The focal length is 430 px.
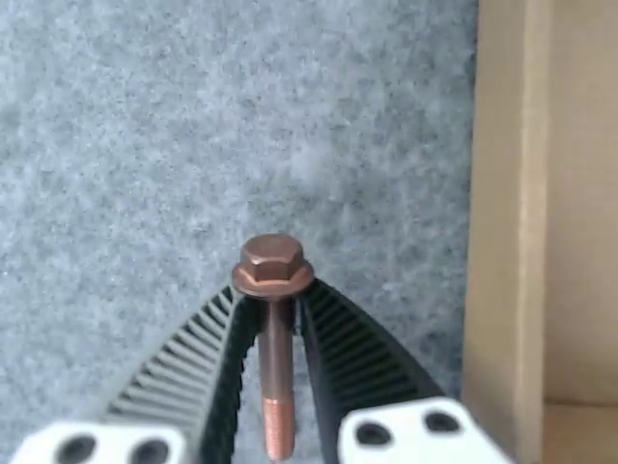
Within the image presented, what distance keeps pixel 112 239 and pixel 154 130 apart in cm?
3.8

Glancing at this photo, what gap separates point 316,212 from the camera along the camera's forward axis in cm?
14.1

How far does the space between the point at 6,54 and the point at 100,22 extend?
0.035m

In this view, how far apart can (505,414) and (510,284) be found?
3.0 centimetres

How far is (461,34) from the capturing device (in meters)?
0.139

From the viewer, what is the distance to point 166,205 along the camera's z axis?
144mm

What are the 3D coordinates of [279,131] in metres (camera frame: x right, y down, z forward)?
(-0.009, -0.033, 0.142)

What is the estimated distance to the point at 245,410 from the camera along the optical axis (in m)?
0.142

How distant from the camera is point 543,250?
0.094 meters

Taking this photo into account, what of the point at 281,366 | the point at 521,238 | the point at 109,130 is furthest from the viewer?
the point at 109,130

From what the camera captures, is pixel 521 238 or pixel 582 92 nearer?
pixel 521 238

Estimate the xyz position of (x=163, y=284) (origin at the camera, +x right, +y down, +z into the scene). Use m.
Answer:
(-0.047, 0.017, 0.143)

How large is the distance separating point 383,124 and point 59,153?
0.108 meters

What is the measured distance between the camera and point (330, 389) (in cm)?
8.6

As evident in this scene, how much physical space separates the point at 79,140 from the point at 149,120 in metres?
0.024

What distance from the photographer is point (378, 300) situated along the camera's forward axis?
14.0cm

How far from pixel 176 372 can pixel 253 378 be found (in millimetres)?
59

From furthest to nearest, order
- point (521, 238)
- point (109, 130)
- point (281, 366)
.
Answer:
point (109, 130) > point (281, 366) > point (521, 238)

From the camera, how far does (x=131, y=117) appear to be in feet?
0.474

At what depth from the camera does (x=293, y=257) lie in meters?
0.108

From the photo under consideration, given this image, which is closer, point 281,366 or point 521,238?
point 521,238

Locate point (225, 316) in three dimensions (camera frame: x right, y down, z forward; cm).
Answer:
(-2.0, 2.0, 10.3)
